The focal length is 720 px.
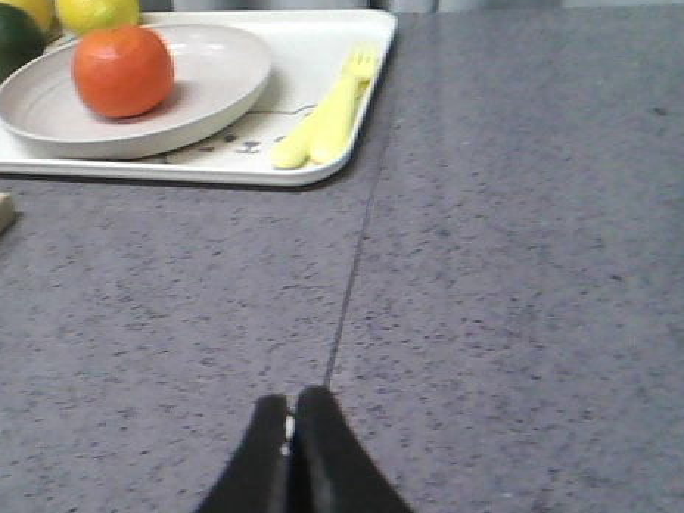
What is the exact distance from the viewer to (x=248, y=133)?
1.613ft

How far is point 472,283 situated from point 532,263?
3.5 cm

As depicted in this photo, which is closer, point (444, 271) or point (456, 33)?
point (444, 271)

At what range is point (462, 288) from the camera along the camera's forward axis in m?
0.36

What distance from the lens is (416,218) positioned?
0.40 metres

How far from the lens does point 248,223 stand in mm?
409

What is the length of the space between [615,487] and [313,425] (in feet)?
0.67

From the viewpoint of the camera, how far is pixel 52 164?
1.476 ft

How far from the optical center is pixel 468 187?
1.395ft

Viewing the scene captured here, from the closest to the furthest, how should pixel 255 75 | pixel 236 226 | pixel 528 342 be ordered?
pixel 528 342, pixel 236 226, pixel 255 75

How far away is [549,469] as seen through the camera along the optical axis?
0.27 m

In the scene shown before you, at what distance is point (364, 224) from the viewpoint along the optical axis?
40.3cm

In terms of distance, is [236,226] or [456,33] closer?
[236,226]

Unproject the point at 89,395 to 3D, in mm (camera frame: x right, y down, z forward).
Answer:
(-110, 61, 311)

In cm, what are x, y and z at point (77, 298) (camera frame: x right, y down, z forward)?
(-13.5, 2.1, 36.3)

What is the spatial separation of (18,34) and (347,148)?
0.30 metres

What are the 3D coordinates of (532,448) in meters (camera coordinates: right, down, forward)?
(0.071, 0.072, 0.282)

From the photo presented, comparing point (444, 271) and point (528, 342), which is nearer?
point (528, 342)

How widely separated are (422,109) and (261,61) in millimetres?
128

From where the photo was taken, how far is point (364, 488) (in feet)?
0.27

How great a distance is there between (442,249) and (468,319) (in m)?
0.05

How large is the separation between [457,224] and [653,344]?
0.380 ft

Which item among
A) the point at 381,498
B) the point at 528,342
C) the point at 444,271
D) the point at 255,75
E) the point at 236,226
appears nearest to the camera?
the point at 381,498
